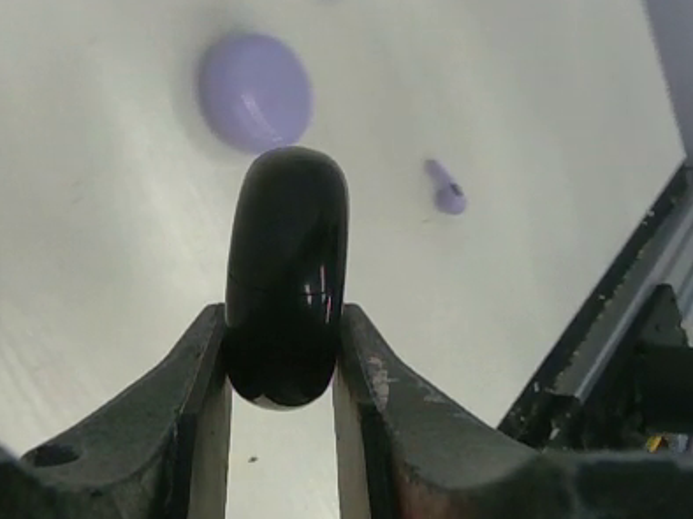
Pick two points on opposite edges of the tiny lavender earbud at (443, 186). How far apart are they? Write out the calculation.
Actual size ~ 3.1 cm
Edges: (431, 161), (457, 213)
Size in the image = sqrt((457 - 431)**2 + (213 - 161)**2) = 58 px
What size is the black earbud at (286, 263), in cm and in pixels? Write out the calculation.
Actual size ~ 4.8 cm
Edges: (274, 407), (297, 148)
Size in the image = sqrt((297 - 274)**2 + (407 - 148)**2) = 260 px
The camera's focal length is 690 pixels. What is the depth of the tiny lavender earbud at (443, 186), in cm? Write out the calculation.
Depth = focal length * actual size / size in the image = 690 * 3.1 / 58 = 36.9 cm
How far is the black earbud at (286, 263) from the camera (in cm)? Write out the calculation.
Depth = focal length * actual size / size in the image = 690 * 4.8 / 260 = 12.7 cm
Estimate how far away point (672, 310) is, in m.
0.566
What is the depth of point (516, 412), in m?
0.418
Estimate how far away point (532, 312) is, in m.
0.433
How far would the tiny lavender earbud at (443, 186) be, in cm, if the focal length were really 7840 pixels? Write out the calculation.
Depth = focal length * actual size / size in the image = 7840 * 3.1 / 58 = 419.0 cm
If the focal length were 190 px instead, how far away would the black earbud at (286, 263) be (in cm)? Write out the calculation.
Depth = focal length * actual size / size in the image = 190 * 4.8 / 260 = 3.5 cm
